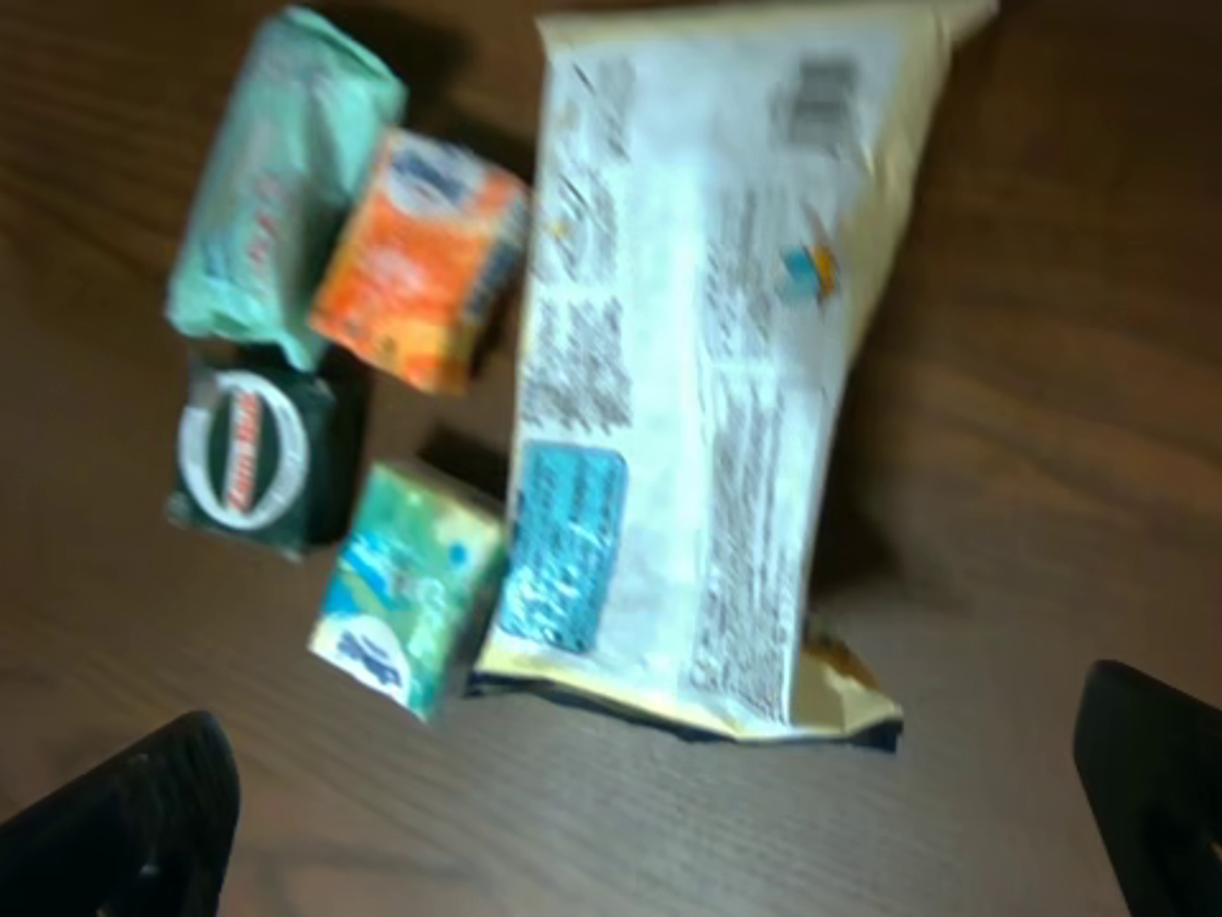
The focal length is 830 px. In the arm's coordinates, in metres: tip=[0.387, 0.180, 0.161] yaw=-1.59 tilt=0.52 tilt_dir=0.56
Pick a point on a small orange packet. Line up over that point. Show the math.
Small orange packet: at (423, 263)
Going straight down, the gripper lands at: (768, 600)
Gap right in the image ≈ -0.112 m
Gap up in the image ≈ 0.094 m
Image right, in the arm's axes = (cos(yaw), sin(yaw)) = (cos(-1.59), sin(-1.59)) = (-0.019, -1.000)
Image up, in the arm's axes = (-sin(yaw), cos(yaw)) = (1.000, -0.019)
Move = gap right × image right + gap up × image up = -0.112 × (-0.019, -1.000) + 0.094 × (1.000, -0.019) = (0.096, 0.110) m
Target = tip + move = (0.387, 0.180) + (0.096, 0.110) = (0.483, 0.290) m
Distance to move = √(0.096² + 0.110²) = 0.146 m
Lined up to begin with (within 0.02 m)? 0.146 ≥ 0.02, so no
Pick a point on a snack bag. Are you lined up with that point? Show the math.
Snack bag: at (423, 556)
Going straight down, the gripper lands at: (768, 600)
Gap right in the image ≈ -0.115 m
Gap up in the image ≈ 0.002 m
Image right, in the arm's axes = (cos(yaw), sin(yaw)) = (cos(-1.59), sin(-1.59)) = (-0.019, -1.000)
Image up, in the arm's axes = (-sin(yaw), cos(yaw)) = (1.000, -0.019)
Move = gap right × image right + gap up × image up = -0.115 × (-0.019, -1.000) + 0.002 × (1.000, -0.019) = (0.004, 0.115) m
Target = tip + move = (0.387, 0.180) + (0.004, 0.115) = (0.391, 0.295) m
Distance to move = √(0.004² + 0.115²) = 0.115 m
Lined up (within 0.02 m)? 0.115 ≥ 0.02, so no
